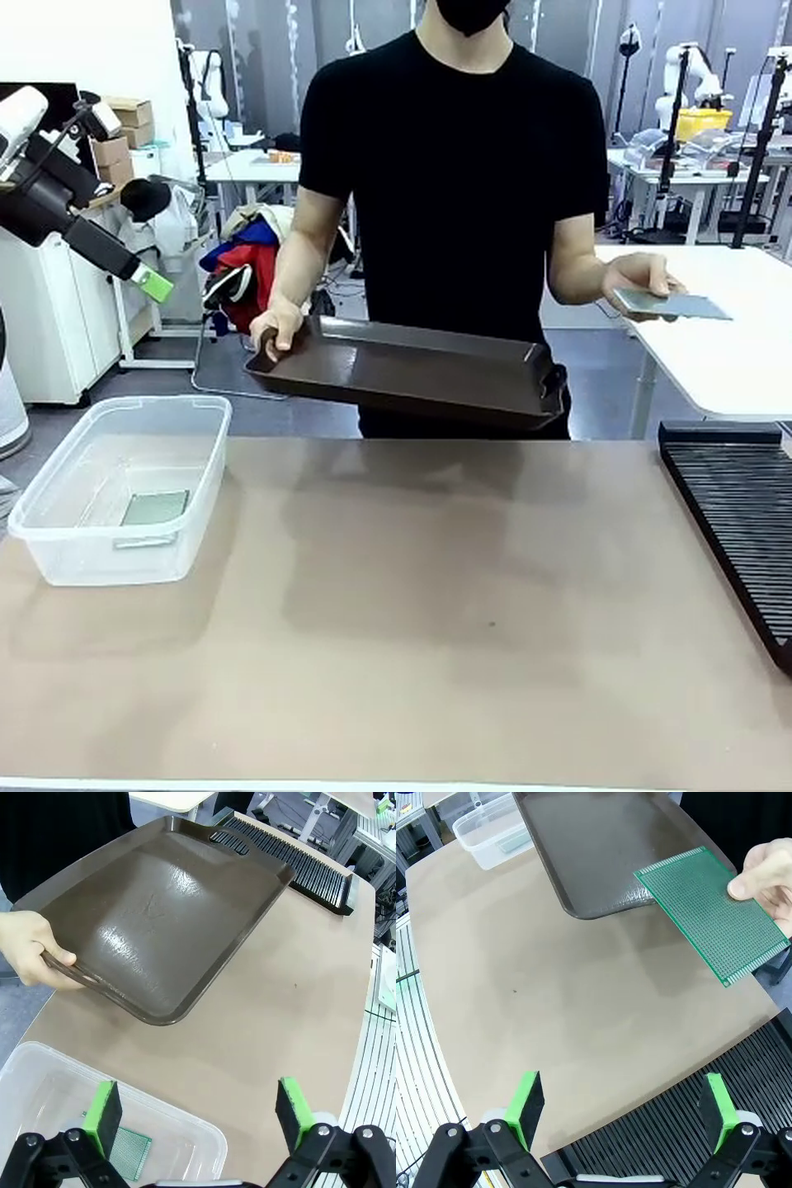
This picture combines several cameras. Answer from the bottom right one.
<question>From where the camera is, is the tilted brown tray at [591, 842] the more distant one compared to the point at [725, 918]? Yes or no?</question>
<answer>Yes</answer>
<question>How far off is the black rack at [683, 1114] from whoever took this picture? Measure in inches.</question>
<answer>16.6 in</answer>
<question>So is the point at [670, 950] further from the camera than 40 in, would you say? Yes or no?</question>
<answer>No</answer>
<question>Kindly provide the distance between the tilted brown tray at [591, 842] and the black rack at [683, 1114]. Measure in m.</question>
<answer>0.459 m</answer>
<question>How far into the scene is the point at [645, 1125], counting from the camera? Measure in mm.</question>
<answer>418 mm</answer>
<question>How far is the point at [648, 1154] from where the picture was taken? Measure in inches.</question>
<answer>15.7 in</answer>
